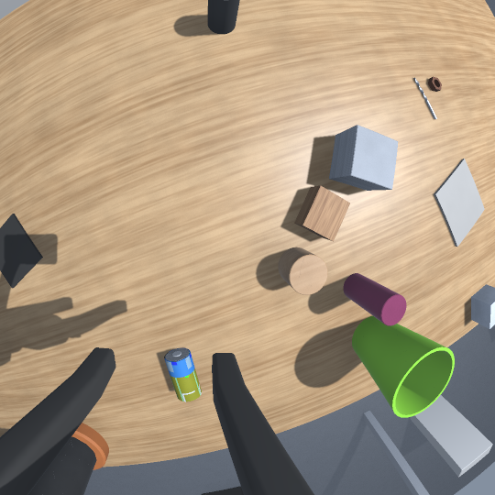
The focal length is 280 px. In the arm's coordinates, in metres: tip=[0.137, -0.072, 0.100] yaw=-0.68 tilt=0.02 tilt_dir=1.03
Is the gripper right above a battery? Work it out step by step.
Battery: pixel (183, 374)
Going straight down, the gripper lands at: (184, 278)
Offset right in the image ≈ -0.001 m
Offset up in the image ≈ -0.087 m
Image right, in the arm's axes = (cos(yaw), sin(yaw)) = (cos(-0.68), sin(-0.68)) = (0.778, -0.629)
Image up, in the arm's axes = (-sin(yaw), cos(yaw)) = (0.629, 0.778)
Move = offset right × image right + offset up × image up = -0.001 × (0.778, -0.629) + (-0.087) × (0.629, 0.778) = (-0.056, -0.067) m
Goal = tip + move = (0.137, -0.072) + (-0.056, -0.067) = (0.081, -0.139) m
Distance to move = √((-0.056)² + (-0.067)²) = 0.087 m
Lined up (within 0.02 m)? 0.087 ≥ 0.02, so no
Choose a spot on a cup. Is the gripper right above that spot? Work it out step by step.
Cup: pixel (397, 360)
Going straight down, the gripper lands at: (184, 278)
Offset right in the image ≈ 0.176 m
Offset up in the image ≈ -0.049 m
Image right, in the arm's axes = (cos(yaw), sin(yaw)) = (cos(-0.68), sin(-0.68)) = (0.778, -0.629)
Image up, in the arm's axes = (-sin(yaw), cos(yaw)) = (0.629, 0.778)
Move = offset right × image right + offset up × image up = 0.176 × (0.778, -0.629) + (-0.049) × (0.629, 0.778) = (0.106, -0.149) m
Goal = tip + move = (0.137, -0.072) + (0.106, -0.149) = (0.243, -0.221) m
Distance to move = √(0.106² + (-0.149)²) = 0.183 m
Lined up (within 0.02 m)? 0.183 ≥ 0.02, so no
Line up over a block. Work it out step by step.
Block: pixel (322, 213)
Going straight down, the gripper lands at: (184, 278)
Offset right in the image ≈ 0.118 m
Offset up in the image ≈ 0.063 m
Image right, in the arm's axes = (cos(yaw), sin(yaw)) = (cos(-0.68), sin(-0.68)) = (0.778, -0.629)
Image up, in the arm's axes = (-sin(yaw), cos(yaw)) = (0.629, 0.778)
Move = offset right × image right + offset up × image up = 0.118 × (0.778, -0.629) + 0.063 × (0.629, 0.778) = (0.131, -0.025) m
Goal = tip + move = (0.137, -0.072) + (0.131, -0.025) = (0.268, -0.097) m
Distance to move = √(0.131² + (-0.025)²) = 0.133 m
Lined up already (within 0.02 m)? 0.133 ≥ 0.02, so no
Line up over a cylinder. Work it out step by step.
Cylinder: pixel (302, 270)
Going straight down, the gripper lands at: (184, 278)
Offset right in the image ≈ 0.097 m
Offset up in the image ≈ 0.017 m
Image right, in the arm's axes = (cos(yaw), sin(yaw)) = (cos(-0.68), sin(-0.68)) = (0.778, -0.629)
Image up, in the arm's axes = (-sin(yaw), cos(yaw)) = (0.629, 0.778)
Move = offset right × image right + offset up × image up = 0.097 × (0.778, -0.629) + 0.017 × (0.629, 0.778) = (0.086, -0.048) m
Goal = tip + move = (0.137, -0.072) + (0.086, -0.048) = (0.223, -0.120) m
Distance to move = √(0.086² + (-0.048)²) = 0.098 m
Lined up already (within 0.02 m)? 0.098 ≥ 0.02, so no
